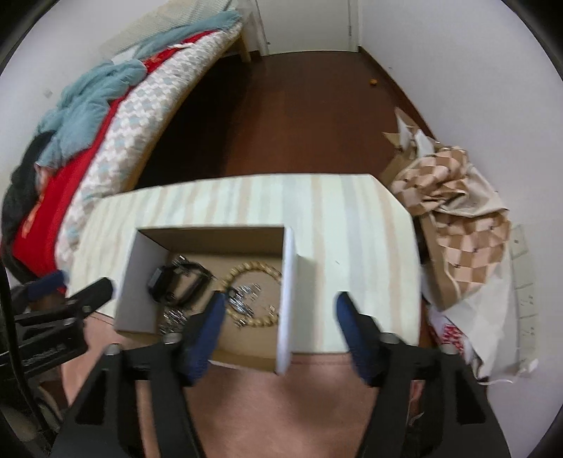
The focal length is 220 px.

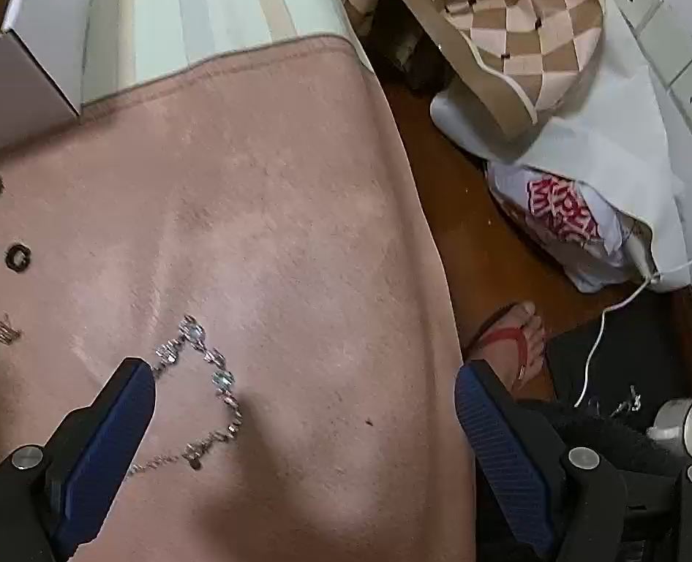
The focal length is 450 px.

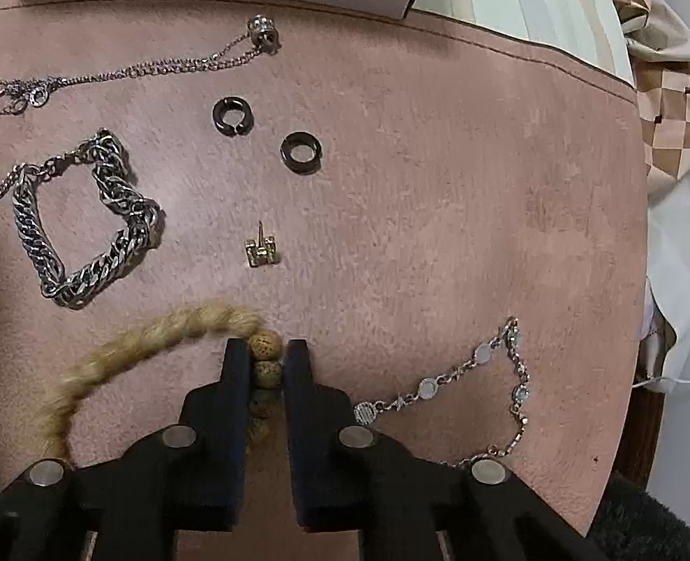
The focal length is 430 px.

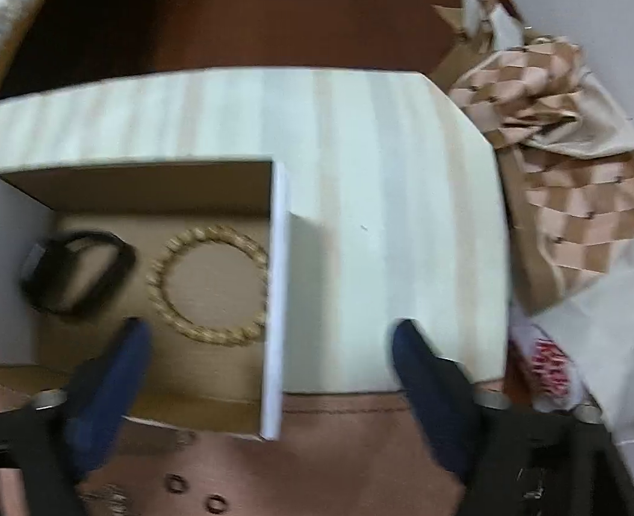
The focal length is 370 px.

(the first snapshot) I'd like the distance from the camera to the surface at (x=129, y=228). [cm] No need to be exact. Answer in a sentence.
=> Measured from the camera, the surface at (x=129, y=228) is 29 cm away.
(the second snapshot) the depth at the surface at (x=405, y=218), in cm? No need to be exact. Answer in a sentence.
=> The z-distance from the camera to the surface at (x=405, y=218) is 19 cm.
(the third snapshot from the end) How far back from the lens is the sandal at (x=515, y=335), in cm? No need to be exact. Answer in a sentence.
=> Measured from the camera, the sandal at (x=515, y=335) is 54 cm away.
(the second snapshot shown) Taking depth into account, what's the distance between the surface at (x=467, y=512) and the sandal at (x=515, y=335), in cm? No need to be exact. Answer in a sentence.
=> Measured in 3D, the distance from the surface at (x=467, y=512) to the sandal at (x=515, y=335) is 42 cm.
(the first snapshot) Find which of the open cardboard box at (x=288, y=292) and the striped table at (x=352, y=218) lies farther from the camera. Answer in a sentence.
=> Seen from the camera, of the open cardboard box at (x=288, y=292) and the striped table at (x=352, y=218) the further one is the striped table.
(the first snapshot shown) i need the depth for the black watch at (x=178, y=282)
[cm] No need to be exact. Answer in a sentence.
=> The photo places the black watch at (x=178, y=282) at a depth of 24 cm.
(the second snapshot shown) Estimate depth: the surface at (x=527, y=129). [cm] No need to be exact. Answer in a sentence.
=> The distance between the camera and the surface at (x=527, y=129) comes out to 49 cm.
